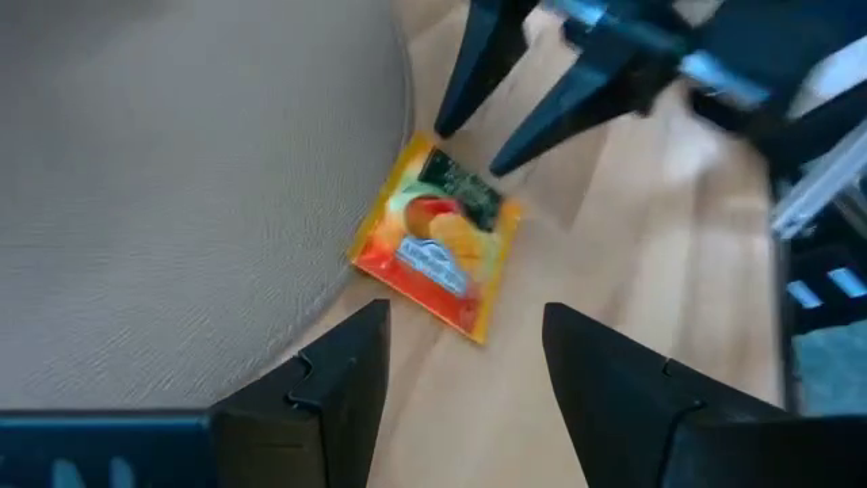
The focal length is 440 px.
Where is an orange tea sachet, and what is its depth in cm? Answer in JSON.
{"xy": [435, 236], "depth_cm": 18.5}
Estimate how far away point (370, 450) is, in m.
0.085
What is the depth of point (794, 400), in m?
0.286
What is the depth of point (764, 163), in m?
0.454
